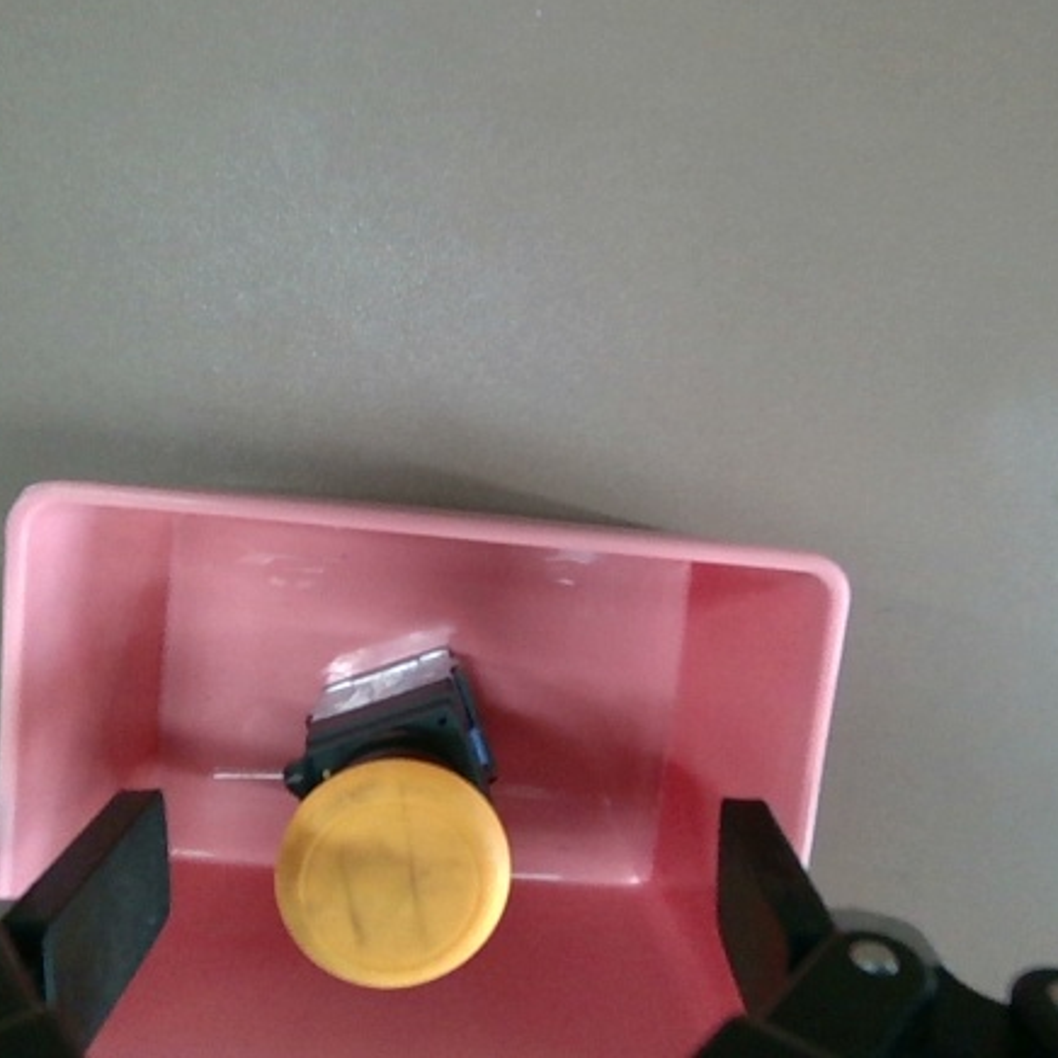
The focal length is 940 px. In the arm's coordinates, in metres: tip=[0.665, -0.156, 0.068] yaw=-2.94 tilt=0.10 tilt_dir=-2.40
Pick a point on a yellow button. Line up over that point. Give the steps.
Yellow button: at (396, 865)
Where the gripper would land: (451, 821)
Gap right in the picture ≈ -0.009 m
Gap up in the picture ≈ -0.001 m
Picture right, in the arm's axes = (cos(yaw), sin(yaw)) = (cos(-2.94), sin(-2.94)) = (-0.980, -0.200)
Picture up, in the arm's axes = (-sin(yaw), cos(yaw)) = (0.200, -0.980)
Move = gap right × picture right + gap up × picture up = -0.009 × (-0.980, -0.200) + (-0.001) × (0.200, -0.980) = (0.009, 0.003) m
Goal = tip + move = (0.665, -0.156) + (0.009, 0.003) = (0.674, -0.153) m
Length of the move = √(0.009² + 0.003²) = 0.009 m
Already lined up (within 0.02 m)? 0.009 < 0.02, so yes
